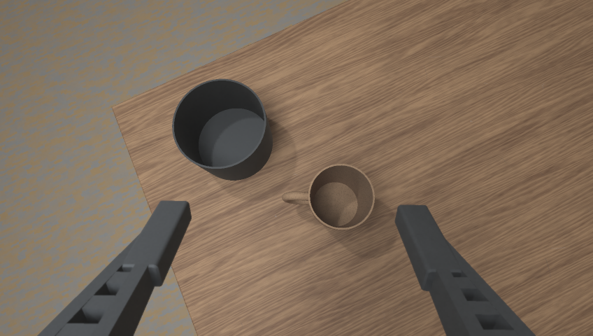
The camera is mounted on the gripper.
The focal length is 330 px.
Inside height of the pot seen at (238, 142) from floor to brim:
3 in
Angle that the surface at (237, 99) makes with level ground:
89 degrees
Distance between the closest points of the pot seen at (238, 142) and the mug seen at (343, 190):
2 in
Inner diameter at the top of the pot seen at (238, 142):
4 in
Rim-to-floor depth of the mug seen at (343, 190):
3 in
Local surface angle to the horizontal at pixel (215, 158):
0 degrees
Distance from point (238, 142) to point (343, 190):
6 in
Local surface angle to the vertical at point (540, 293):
90 degrees
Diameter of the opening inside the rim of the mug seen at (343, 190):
3 in
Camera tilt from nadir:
12 degrees
